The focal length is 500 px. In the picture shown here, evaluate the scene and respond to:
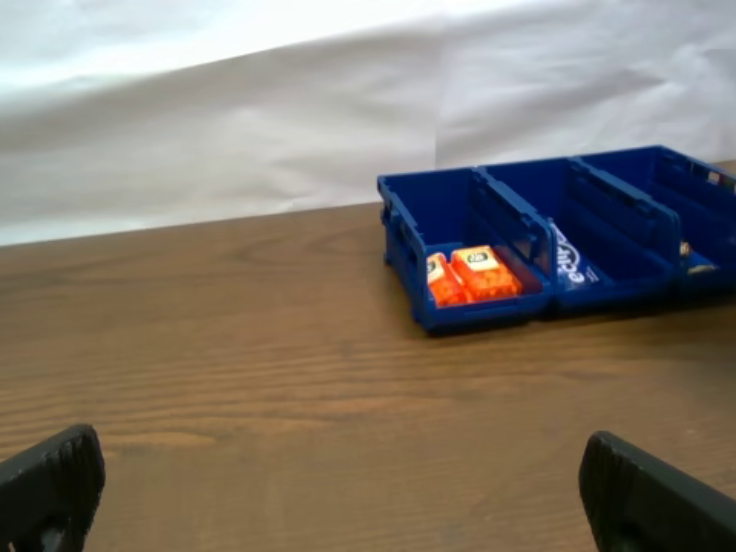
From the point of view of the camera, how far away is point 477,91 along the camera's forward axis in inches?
22.92

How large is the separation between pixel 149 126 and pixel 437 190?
1.070ft

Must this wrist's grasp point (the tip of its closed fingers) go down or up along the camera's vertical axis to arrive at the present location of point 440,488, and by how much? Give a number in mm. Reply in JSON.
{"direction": "down", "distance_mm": 85}

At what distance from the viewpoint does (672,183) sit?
19.68 inches

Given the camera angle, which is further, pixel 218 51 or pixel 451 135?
pixel 451 135

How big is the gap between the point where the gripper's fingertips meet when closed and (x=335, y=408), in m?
0.250

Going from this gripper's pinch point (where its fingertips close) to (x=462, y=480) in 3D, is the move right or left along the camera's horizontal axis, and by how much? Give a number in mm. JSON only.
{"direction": "right", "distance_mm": 61}

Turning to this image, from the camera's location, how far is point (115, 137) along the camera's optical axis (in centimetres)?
53.9

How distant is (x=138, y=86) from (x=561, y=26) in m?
0.468

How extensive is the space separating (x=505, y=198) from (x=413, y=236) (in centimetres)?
9.3

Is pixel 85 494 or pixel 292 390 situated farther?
pixel 292 390

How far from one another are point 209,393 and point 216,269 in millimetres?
185

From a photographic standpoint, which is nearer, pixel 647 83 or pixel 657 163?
pixel 657 163

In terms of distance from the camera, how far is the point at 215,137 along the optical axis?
1.827 feet

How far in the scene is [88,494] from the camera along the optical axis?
0.302 ft

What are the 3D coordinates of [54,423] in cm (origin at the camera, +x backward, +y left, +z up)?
(-32.9, 21.9, -10.3)

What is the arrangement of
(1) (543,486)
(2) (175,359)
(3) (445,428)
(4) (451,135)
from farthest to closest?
(4) (451,135) > (2) (175,359) > (3) (445,428) > (1) (543,486)

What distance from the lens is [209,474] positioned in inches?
11.58

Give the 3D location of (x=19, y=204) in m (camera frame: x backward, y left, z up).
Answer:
(-0.557, 0.414, 0.085)

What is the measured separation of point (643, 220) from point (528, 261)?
104 millimetres

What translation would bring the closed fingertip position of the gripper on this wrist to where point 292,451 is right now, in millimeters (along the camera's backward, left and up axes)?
(-213, 41, -74)

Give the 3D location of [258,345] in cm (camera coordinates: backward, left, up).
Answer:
(-40.0, 9.0, -5.7)

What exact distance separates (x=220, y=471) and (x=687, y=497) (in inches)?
10.91

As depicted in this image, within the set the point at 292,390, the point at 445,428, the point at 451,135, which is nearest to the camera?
the point at 445,428

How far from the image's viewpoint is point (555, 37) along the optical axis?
1.861 ft

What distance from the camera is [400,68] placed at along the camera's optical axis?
0.551 metres

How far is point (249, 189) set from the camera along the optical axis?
594mm
